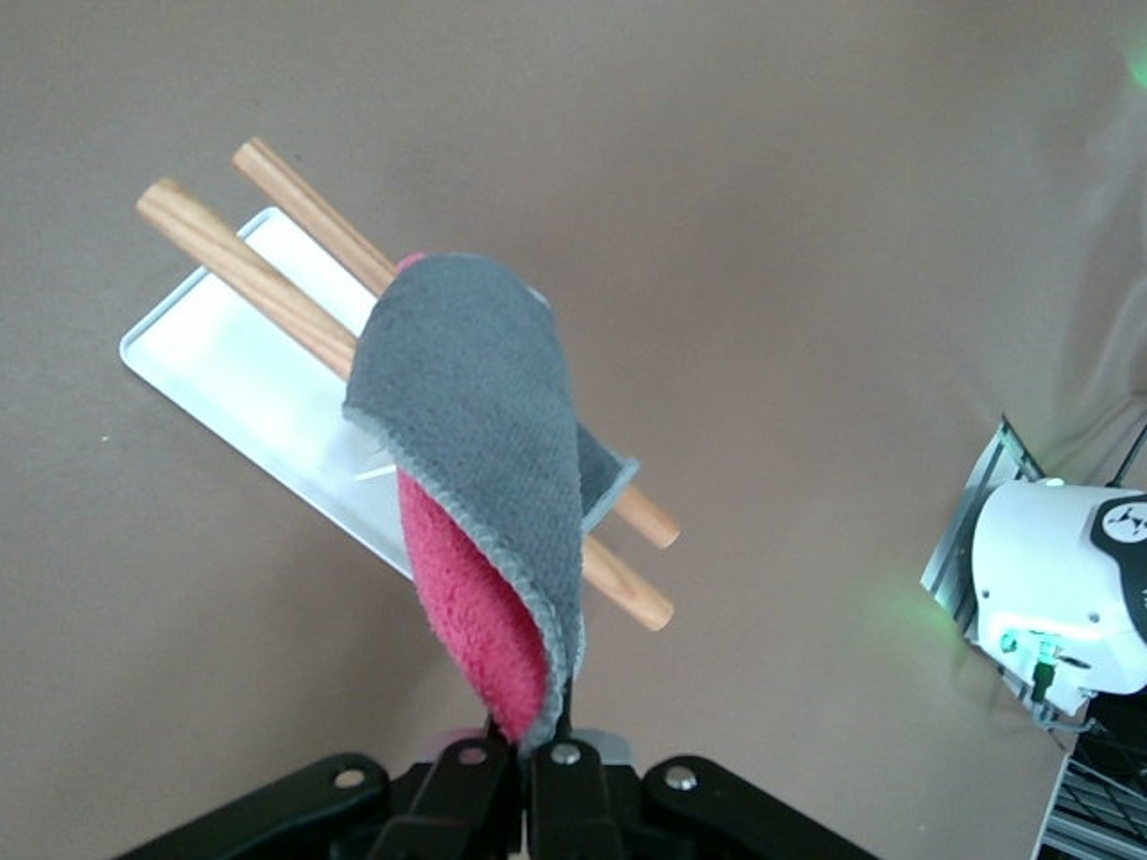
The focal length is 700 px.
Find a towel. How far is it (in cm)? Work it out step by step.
Location: (459, 377)
Edges: (418, 261), (581, 661)
Apparent size = √((581 - 418)² + (661 - 261)²) = 432 px
Real size ≈ 9.2 cm
Depth = focal length · real size / apparent size = 700 · 9.2 / 432 = 14.9 cm
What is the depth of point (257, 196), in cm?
34.7
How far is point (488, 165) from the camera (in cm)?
40.9
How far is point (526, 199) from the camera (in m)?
0.42
